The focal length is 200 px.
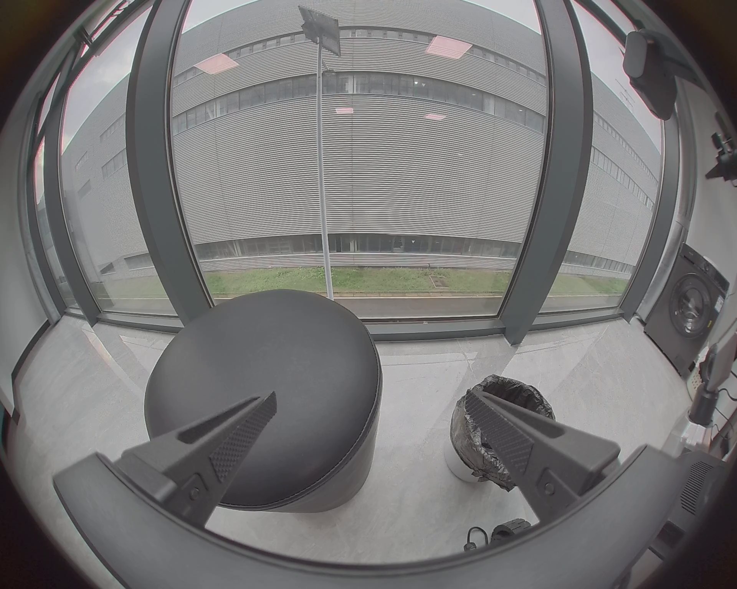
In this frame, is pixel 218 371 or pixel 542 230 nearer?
pixel 218 371

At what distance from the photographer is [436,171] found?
0.549 metres

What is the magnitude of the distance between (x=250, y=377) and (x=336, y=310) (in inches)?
5.51

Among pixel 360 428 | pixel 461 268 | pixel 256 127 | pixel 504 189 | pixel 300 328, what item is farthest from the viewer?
pixel 461 268

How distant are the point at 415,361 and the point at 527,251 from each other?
0.634m

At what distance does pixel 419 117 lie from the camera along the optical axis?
455mm

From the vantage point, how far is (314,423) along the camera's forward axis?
15.1cm

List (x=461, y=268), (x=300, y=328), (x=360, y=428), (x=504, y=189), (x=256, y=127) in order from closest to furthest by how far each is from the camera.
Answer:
1. (x=360, y=428)
2. (x=300, y=328)
3. (x=256, y=127)
4. (x=504, y=189)
5. (x=461, y=268)

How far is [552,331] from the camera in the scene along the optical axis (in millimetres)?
845

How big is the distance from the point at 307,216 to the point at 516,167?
74.9 centimetres

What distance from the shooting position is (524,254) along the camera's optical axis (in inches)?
26.86

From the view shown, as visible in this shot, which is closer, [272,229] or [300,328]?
[300,328]

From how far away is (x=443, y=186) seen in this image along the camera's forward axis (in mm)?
576

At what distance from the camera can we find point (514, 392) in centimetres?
38.4

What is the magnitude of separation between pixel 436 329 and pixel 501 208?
0.551 meters

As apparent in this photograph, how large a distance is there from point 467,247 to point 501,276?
0.234m

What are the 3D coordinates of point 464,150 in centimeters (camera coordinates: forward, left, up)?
(50.7, -29.9, 46.1)

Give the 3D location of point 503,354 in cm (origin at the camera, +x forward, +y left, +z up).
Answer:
(75.1, -58.4, -25.7)

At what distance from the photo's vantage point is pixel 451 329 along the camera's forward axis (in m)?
0.830

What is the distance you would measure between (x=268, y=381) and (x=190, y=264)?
73.9cm

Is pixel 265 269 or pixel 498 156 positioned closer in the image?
pixel 498 156

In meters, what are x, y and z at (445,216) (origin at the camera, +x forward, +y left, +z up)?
(0.633, -0.258, 0.272)

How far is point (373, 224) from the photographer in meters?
0.643
